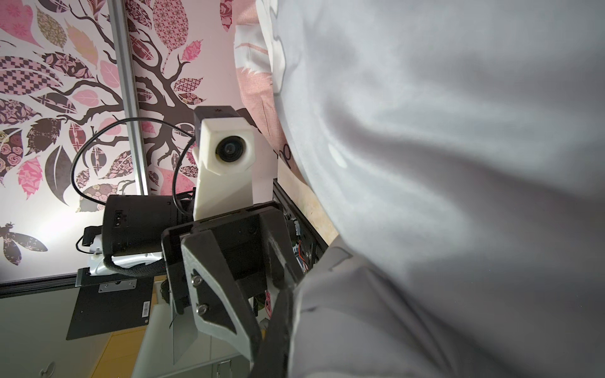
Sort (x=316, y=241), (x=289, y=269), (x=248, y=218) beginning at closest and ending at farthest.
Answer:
1. (x=289, y=269)
2. (x=248, y=218)
3. (x=316, y=241)

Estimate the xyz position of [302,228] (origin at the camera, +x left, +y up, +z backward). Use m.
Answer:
(-0.012, -0.100, -0.527)

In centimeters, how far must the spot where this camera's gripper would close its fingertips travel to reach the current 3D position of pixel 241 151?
10.1

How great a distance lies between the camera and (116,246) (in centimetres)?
18.9

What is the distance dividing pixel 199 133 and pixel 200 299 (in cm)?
10.7

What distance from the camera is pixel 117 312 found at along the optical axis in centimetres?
76.4

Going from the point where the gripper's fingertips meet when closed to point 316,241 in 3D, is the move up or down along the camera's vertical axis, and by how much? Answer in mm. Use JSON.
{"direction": "down", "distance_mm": 63}

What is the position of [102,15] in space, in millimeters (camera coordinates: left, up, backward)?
(493, 403, -536)

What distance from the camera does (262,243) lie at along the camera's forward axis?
18.1 cm

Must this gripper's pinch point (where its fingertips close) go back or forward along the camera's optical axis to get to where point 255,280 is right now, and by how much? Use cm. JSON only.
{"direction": "forward", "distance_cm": 8.5}

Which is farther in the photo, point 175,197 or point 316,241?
point 316,241

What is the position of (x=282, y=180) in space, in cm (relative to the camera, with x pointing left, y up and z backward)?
(4.7, 1.6, -69.5)

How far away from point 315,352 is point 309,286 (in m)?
0.02

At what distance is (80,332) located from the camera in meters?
0.69

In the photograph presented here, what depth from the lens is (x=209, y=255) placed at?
0.14m

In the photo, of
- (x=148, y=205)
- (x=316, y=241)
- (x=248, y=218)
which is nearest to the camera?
(x=248, y=218)

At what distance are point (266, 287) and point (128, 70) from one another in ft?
2.22

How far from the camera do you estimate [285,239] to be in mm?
161

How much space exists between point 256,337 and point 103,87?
0.76 m

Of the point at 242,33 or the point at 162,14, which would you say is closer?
the point at 242,33

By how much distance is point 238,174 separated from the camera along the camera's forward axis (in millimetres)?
171

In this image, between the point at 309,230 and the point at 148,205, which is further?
the point at 309,230

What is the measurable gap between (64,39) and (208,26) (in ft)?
1.15

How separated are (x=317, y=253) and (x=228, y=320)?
34.2 centimetres

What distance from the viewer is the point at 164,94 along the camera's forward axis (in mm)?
632

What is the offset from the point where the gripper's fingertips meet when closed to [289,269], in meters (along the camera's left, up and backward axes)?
(0.006, 0.000, -0.042)

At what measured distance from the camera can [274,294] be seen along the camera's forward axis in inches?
6.73
